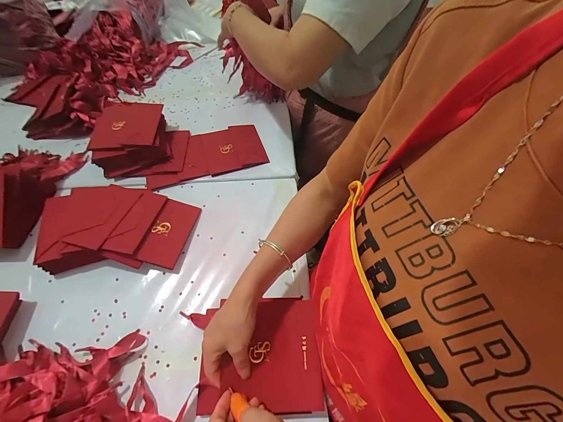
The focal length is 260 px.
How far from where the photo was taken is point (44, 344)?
0.41 m

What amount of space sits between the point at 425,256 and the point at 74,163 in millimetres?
724

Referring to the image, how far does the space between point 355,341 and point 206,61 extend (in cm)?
92.6

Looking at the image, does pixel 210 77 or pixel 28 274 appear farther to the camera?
pixel 210 77

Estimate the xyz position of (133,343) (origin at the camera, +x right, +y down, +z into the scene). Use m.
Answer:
(-0.230, 0.205, 0.396)

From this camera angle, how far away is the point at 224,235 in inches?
20.21

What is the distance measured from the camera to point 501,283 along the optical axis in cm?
13.3

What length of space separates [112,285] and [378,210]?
483 mm

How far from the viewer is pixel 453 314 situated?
0.467 ft

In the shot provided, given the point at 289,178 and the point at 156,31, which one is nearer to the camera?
the point at 289,178

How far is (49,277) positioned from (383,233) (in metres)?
0.58

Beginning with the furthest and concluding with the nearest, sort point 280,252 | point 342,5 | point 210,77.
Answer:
point 210,77 → point 342,5 → point 280,252

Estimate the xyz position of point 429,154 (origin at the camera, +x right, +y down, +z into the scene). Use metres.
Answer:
(0.100, -0.038, 0.173)

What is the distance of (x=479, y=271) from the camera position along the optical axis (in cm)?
14.1

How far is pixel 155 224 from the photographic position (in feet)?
1.61

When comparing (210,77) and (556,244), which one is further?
(210,77)

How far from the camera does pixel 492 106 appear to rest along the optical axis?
5.89 inches

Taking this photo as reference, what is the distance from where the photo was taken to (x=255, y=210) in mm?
549

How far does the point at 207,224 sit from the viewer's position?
0.52 meters

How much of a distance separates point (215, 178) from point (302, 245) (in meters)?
0.31

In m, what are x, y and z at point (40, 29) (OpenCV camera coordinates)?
(-0.694, -0.522, 0.737)

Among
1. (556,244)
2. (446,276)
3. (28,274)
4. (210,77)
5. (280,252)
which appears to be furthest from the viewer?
(210,77)

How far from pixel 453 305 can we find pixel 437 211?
0.06m
